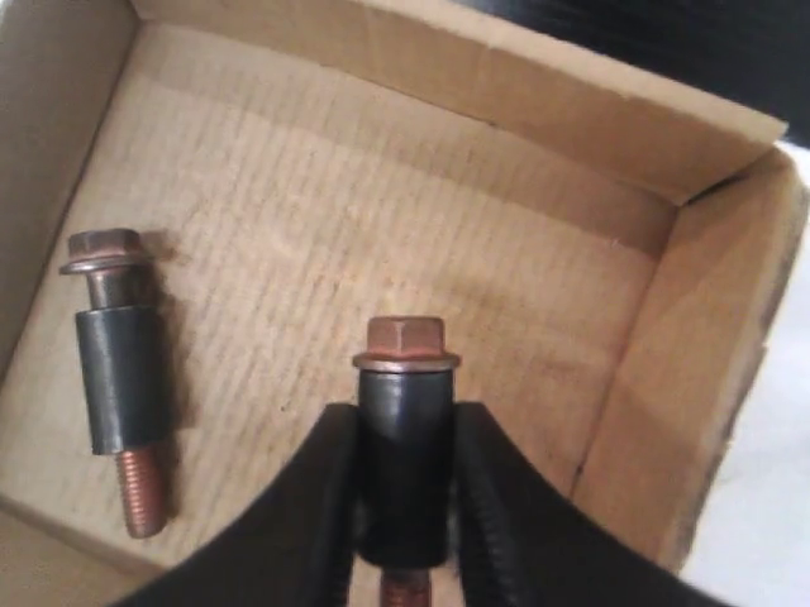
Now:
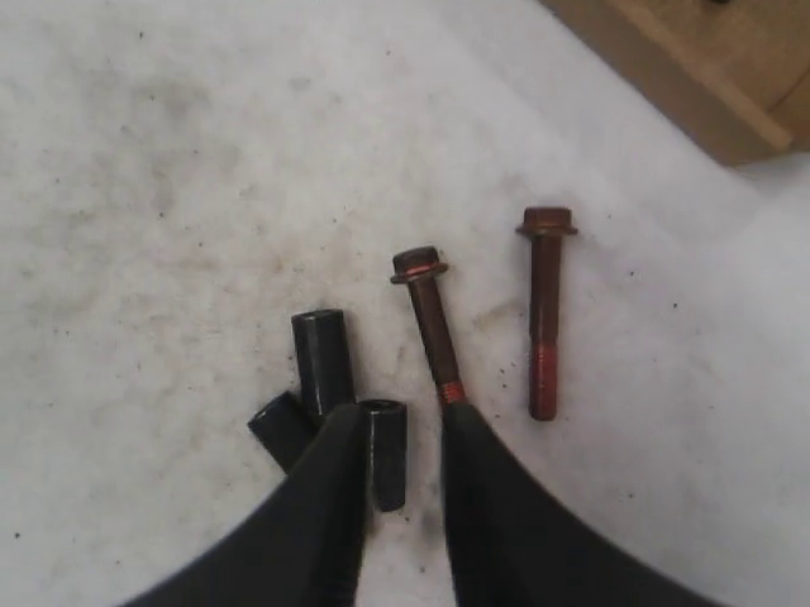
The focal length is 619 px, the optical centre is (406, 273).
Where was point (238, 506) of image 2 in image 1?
out of view
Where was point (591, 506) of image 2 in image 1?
out of view
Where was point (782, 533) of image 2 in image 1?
out of view
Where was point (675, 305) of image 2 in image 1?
out of view
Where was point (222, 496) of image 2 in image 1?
out of view
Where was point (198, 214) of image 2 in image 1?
out of view
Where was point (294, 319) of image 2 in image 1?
out of view
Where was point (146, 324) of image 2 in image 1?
out of view
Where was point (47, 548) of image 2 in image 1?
out of view
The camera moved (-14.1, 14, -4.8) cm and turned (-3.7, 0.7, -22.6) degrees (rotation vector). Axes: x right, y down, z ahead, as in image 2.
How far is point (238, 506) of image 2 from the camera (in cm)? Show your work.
Same point in image 1: out of view, so can't triangulate
Depth ≈ 22.1 cm
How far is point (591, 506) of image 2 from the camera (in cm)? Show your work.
Same point in image 1: out of view, so can't triangulate
Depth ≈ 22.0 cm
